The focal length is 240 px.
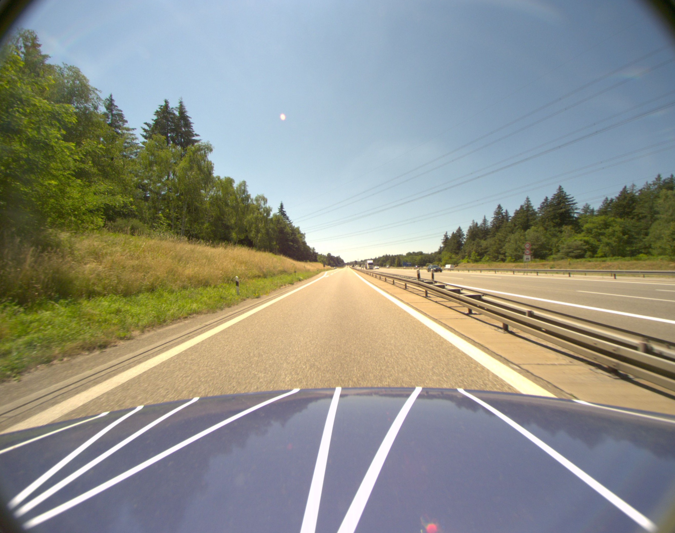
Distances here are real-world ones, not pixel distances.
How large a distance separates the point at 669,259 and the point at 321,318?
6929 cm

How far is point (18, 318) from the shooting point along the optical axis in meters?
4.77

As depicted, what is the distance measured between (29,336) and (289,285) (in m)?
15.7

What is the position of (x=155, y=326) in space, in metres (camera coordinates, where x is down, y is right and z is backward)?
(1.50, -4.84, -6.24)

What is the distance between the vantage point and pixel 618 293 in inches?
464

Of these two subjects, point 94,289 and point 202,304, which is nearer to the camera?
point 94,289

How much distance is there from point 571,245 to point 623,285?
80.4 meters

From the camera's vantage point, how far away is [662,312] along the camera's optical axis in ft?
24.1

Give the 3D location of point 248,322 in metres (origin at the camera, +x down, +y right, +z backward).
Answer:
(1.65, -2.79, -7.27)

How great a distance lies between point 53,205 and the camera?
33.8 ft

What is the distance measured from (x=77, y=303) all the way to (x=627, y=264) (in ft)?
251

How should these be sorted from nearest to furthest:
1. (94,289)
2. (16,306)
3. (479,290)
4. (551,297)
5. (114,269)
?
(16,306) < (94,289) < (114,269) < (551,297) < (479,290)

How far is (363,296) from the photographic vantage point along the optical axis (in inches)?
499

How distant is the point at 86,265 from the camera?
7386 millimetres

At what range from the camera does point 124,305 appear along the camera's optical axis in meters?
6.84

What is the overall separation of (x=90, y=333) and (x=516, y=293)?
648 inches

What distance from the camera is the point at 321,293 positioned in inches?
582

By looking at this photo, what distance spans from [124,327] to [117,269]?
3161 millimetres

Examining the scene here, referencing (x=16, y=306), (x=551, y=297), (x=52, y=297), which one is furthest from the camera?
(x=551, y=297)

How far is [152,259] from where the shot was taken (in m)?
10.1

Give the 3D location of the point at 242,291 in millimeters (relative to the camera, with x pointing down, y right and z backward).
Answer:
(1248, -5306, -13021)

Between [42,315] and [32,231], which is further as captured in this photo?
[32,231]

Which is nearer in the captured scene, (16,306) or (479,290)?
(16,306)
